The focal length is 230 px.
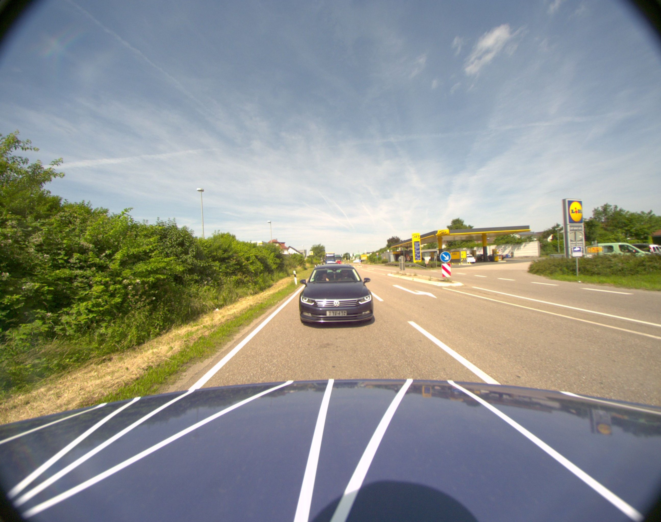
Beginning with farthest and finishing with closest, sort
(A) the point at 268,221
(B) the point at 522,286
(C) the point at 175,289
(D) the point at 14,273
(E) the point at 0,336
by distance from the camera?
(A) the point at 268,221 → (B) the point at 522,286 → (C) the point at 175,289 → (D) the point at 14,273 → (E) the point at 0,336

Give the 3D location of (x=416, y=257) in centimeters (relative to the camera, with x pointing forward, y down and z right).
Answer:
(4173, -106, 1530)

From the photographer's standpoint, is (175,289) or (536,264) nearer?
(175,289)

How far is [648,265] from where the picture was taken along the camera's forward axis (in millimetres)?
12087

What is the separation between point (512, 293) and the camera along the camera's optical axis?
1019 cm

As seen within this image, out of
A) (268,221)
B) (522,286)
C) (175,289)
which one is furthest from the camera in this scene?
(268,221)

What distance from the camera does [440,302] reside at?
28.6 ft

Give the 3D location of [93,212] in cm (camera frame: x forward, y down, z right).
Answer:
(788, -172, -808)

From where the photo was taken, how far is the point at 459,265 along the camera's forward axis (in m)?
37.4

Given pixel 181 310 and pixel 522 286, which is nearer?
pixel 181 310

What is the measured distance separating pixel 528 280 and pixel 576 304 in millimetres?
8877

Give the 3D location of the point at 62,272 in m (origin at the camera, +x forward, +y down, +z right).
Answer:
(5.82, 0.22, -6.75)

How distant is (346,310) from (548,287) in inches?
486

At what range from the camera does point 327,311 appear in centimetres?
528

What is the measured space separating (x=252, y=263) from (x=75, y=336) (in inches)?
393

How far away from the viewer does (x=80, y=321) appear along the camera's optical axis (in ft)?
17.5

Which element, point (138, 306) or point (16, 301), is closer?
point (16, 301)

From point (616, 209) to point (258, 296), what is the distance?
277ft

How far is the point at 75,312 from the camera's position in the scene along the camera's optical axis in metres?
5.38

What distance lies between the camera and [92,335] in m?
5.64

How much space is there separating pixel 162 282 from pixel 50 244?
8.59 feet

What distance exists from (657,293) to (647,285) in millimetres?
2813

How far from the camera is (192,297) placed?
980 cm
